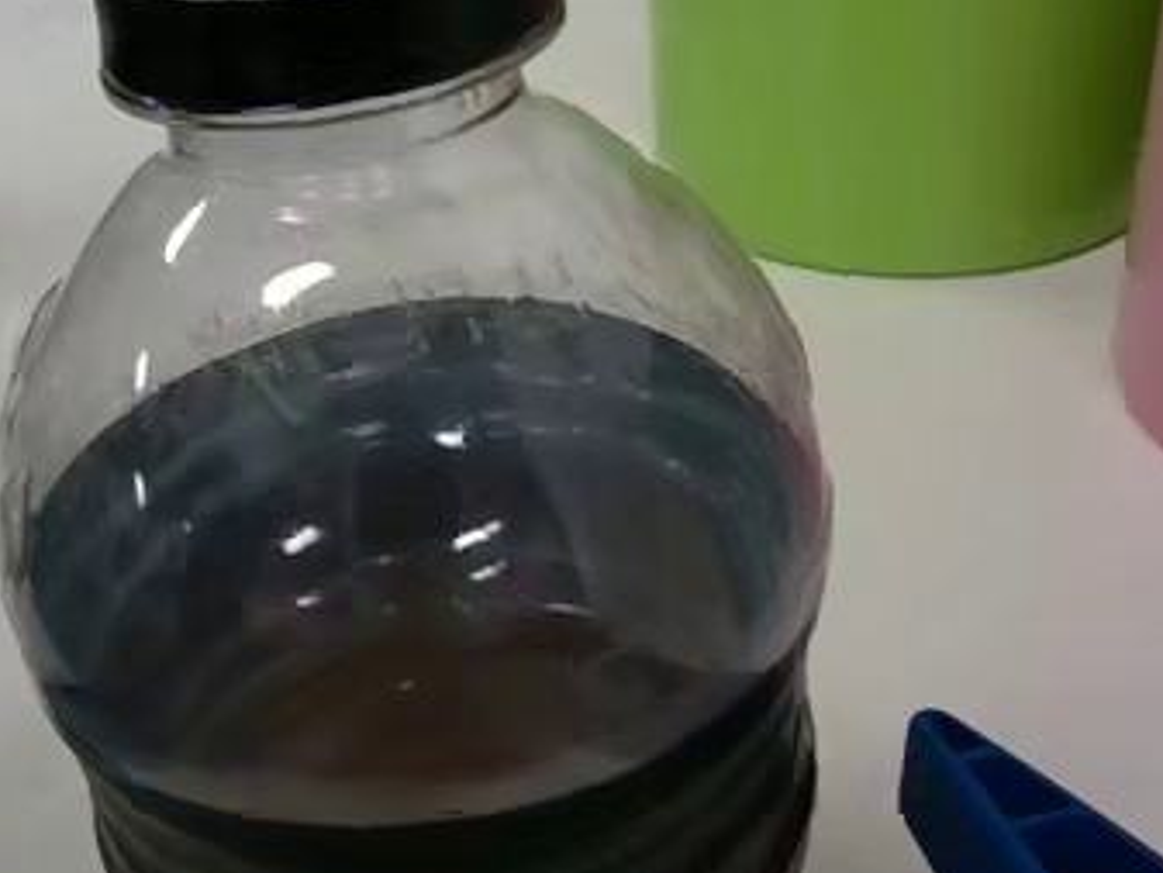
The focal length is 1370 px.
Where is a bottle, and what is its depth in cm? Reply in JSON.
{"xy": [422, 574], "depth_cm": 8.8}
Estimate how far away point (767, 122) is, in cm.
37.1
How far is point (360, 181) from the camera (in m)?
0.087
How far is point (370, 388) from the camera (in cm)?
8.8
